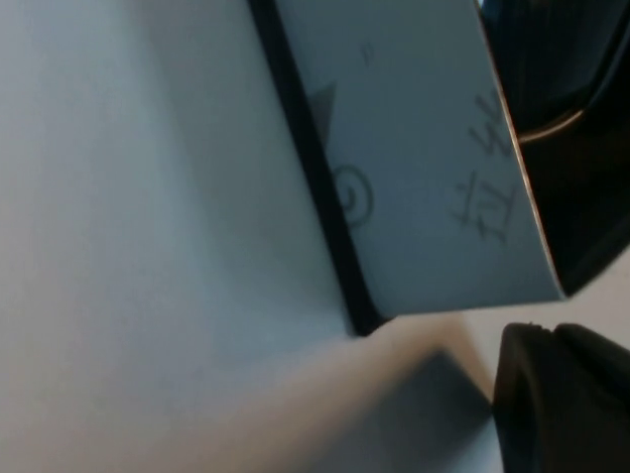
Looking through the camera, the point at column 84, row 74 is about 9.6 cm away.
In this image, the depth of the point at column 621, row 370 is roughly 9.1 cm.
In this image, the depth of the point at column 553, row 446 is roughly 6.9 cm.
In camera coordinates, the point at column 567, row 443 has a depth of 7.0 cm.
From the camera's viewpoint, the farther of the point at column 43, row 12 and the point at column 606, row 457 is the point at column 43, row 12.
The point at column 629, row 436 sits 7.2 cm from the camera.
